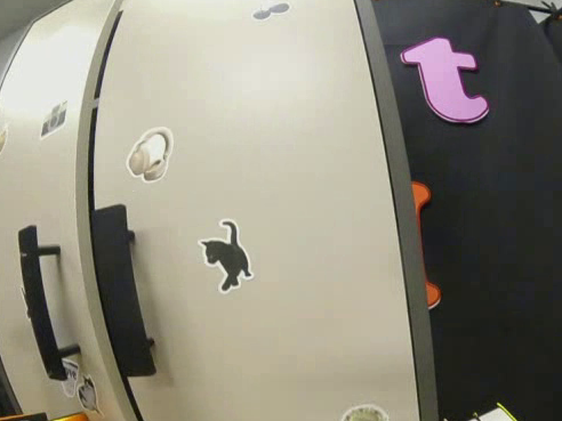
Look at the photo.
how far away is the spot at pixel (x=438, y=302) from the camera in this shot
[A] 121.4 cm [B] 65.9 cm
[B]
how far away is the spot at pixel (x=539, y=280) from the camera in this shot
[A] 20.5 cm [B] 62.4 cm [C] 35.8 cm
[B]
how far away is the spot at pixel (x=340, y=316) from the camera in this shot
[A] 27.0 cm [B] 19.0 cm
[A]
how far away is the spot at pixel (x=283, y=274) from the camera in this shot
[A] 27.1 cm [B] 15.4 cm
[A]
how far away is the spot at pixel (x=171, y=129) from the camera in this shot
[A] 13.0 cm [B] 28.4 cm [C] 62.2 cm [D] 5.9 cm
[B]
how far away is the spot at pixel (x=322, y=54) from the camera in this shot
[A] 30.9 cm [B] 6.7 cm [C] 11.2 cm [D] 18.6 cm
[A]
